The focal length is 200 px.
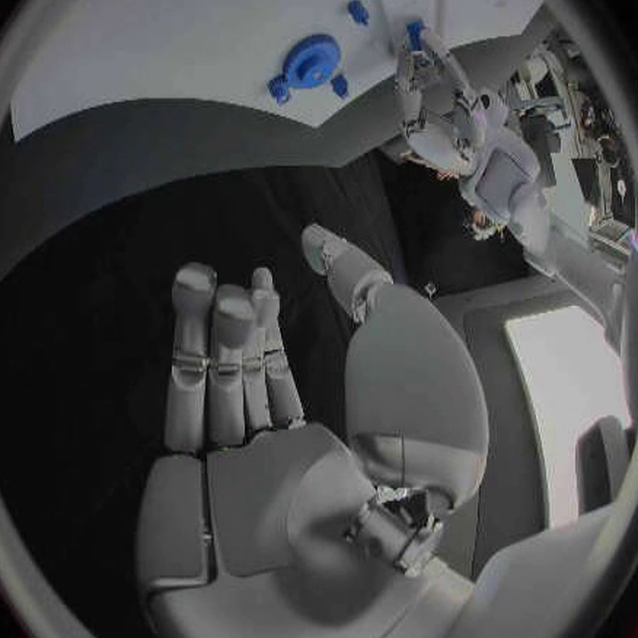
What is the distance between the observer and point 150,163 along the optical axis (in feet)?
0.480

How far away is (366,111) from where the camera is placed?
31.3 centimetres

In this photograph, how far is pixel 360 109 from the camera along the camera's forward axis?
11.74 inches

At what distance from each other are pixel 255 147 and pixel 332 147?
0.280 metres

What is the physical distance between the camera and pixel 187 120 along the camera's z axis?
0.429ft

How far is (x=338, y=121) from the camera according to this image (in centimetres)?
32.0

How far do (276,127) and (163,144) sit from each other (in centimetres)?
17.4

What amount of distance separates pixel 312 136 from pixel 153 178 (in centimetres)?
30.7

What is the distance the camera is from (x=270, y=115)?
0.208 metres

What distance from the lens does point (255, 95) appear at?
152 mm

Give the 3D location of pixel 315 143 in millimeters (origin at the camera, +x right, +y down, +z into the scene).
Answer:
(-4, -326, 386)

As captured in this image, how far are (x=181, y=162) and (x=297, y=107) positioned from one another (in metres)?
0.171

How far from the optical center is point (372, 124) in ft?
1.288

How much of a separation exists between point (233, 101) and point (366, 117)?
1.079ft

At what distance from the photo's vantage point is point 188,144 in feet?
0.549

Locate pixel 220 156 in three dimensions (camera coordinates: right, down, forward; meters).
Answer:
(-0.148, -0.200, 0.237)

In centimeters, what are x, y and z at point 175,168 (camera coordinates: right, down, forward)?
(-19.1, -16.3, 18.9)

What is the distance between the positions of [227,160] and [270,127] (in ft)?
0.281
